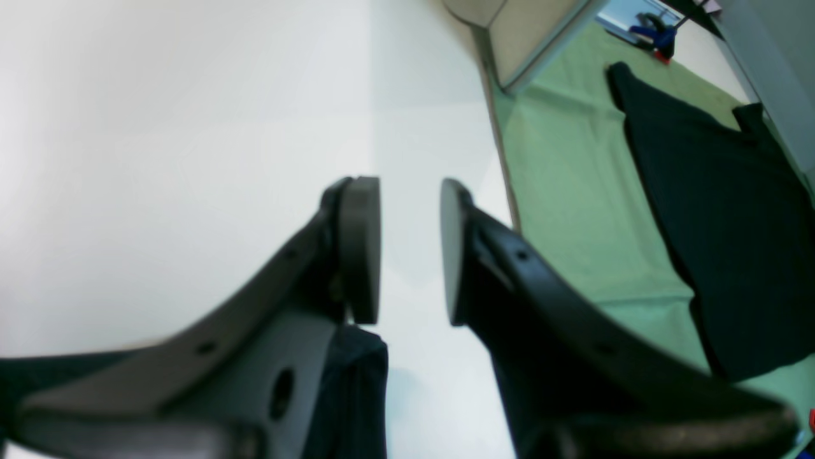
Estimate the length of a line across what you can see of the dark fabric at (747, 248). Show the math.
True span ≈ 44.4 cm
Edge pixels: (693, 106), (791, 363)
Span in the image = √((791 - 693)² + (363 - 106)²) = 275 px
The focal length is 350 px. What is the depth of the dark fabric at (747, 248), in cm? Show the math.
Distance = focal length · true span / span in the image = 350 · 44.4 / 275 = 56.5 cm
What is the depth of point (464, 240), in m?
0.089
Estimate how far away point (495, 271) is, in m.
0.079
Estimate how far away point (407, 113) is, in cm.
32.4
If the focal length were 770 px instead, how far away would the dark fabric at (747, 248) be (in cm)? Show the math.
Distance = focal length · true span / span in the image = 770 · 44.4 / 275 = 124.3 cm
